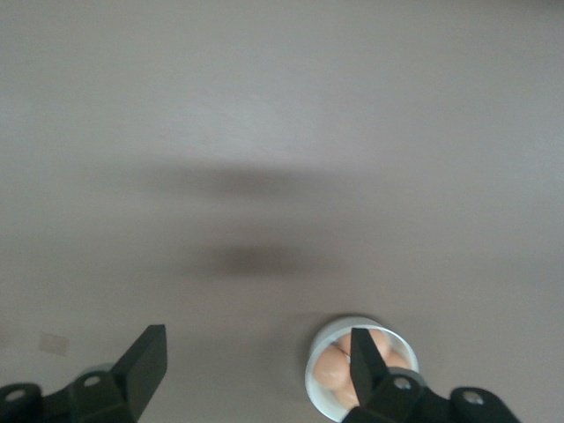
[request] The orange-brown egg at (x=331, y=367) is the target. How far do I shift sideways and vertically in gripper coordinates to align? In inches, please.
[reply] right 2.5 / down 4.9
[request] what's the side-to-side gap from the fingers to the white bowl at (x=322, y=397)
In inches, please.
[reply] right 2.1
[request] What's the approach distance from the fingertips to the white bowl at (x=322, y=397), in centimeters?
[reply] 19.2
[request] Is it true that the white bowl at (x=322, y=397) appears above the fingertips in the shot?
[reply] no
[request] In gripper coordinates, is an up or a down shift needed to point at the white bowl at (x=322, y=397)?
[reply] down
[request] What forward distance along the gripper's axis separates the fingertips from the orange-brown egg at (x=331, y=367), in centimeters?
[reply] 17.8
